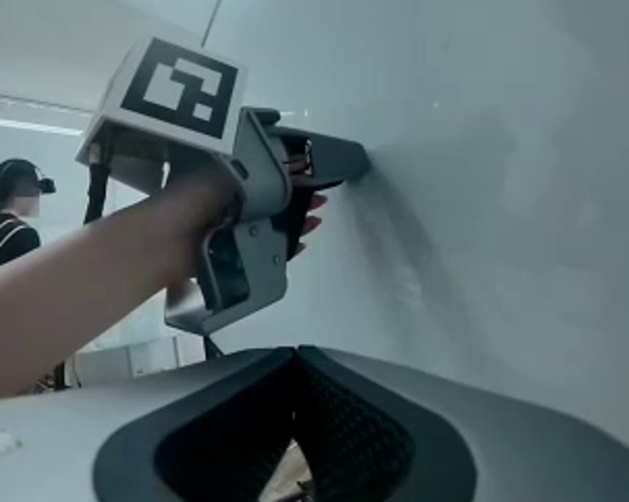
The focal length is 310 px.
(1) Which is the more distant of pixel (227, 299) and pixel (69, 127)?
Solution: pixel (69, 127)
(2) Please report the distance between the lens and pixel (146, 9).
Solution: 2.08m
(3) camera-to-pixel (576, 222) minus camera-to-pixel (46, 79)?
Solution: -1.58m
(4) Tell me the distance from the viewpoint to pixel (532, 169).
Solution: 0.14m
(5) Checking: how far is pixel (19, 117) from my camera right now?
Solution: 1.63m
